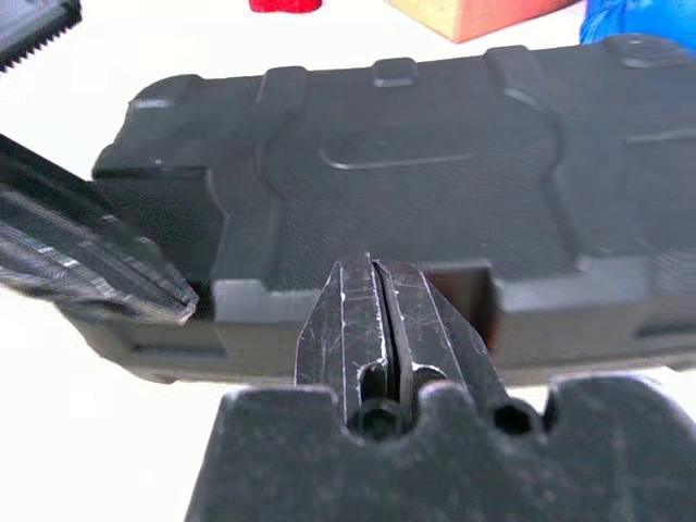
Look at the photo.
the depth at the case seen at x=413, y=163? The camera sees the case seen at x=413, y=163 at a depth of 15.1 centimeters.
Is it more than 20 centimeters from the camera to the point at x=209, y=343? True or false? False
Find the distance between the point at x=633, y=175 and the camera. From the lens, the point at x=633, y=175 is about 13.9 centimeters away.
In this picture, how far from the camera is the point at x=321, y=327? The range from the camera to the point at x=321, y=327 is 7.3 centimeters.
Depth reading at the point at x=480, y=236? The camera sees the point at x=480, y=236 at a depth of 12.7 centimeters.
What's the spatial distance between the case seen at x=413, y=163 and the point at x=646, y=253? Between the case seen at x=413, y=163 and the point at x=646, y=253, the distance is 7.5 centimeters.
